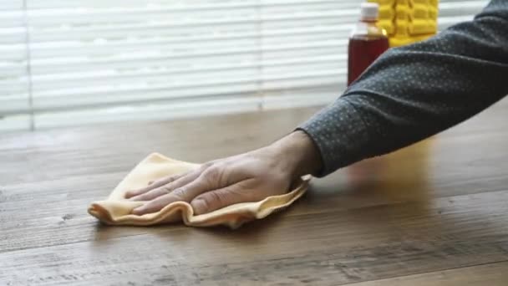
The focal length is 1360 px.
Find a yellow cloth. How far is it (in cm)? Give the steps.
Pixel: (181, 208)
Edge pixels: (94, 201), (295, 200)
Span in pixels = sqrt((295 - 94)^2 + (201 - 200)^2) = 201 px
Physical span ≈ 22.9 cm
Distance = focal length * physical span / span in pixels = 1360 * 22.9 / 201 = 154.9 cm
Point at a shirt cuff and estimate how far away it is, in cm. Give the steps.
Pixel: (337, 135)
Edge pixels: (337, 99), (338, 168)
Span in pixels = sqrt((338 - 337)^2 + (168 - 99)^2) = 69 px
Physical span ≈ 8.2 cm
Distance = focal length * physical span / span in pixels = 1360 * 8.2 / 69 = 161.6 cm
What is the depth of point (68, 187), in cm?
166.8
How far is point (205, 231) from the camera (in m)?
1.525
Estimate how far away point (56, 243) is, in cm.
148.3
